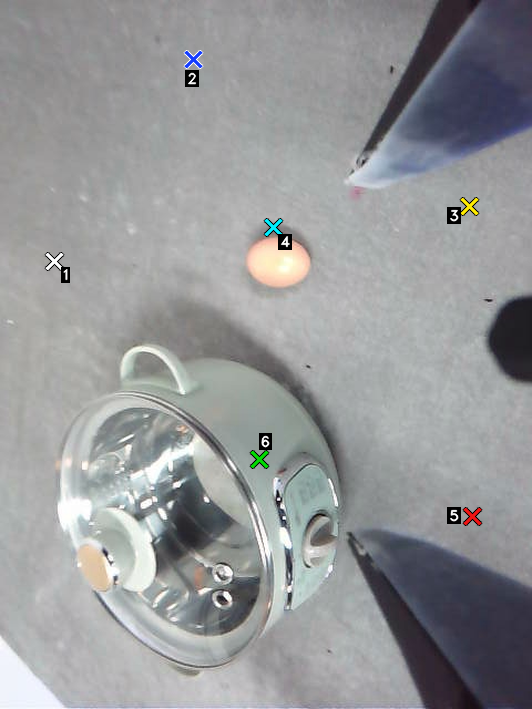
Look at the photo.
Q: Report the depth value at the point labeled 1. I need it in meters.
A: 0.627
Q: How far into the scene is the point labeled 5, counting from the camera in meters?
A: 0.404
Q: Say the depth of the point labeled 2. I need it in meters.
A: 0.461
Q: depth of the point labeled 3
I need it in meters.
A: 0.361
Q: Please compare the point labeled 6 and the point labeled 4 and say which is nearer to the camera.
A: point labeled 6
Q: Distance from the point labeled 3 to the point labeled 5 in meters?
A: 0.242
